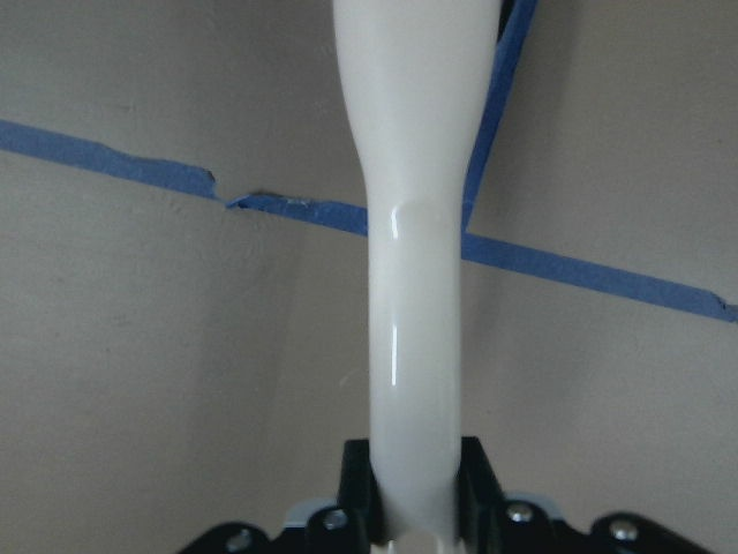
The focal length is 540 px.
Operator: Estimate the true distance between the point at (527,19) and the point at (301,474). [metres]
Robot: 0.191 m.
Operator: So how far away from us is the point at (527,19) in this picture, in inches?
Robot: 6.3 in.
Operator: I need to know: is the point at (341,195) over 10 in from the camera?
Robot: No.
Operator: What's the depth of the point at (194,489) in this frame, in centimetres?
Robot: 23.1 cm.
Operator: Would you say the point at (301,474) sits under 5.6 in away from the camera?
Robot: No.
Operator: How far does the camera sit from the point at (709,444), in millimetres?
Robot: 223 mm.
